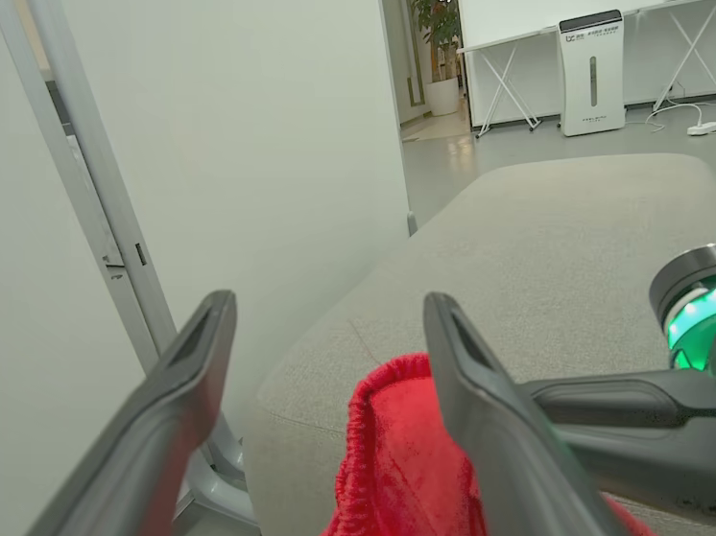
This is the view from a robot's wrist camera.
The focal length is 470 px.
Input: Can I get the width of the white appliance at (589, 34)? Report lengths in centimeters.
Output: about 34.0 cm
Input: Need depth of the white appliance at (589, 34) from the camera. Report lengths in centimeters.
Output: about 262.1 cm
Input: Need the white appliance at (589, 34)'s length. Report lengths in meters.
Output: about 0.655 m
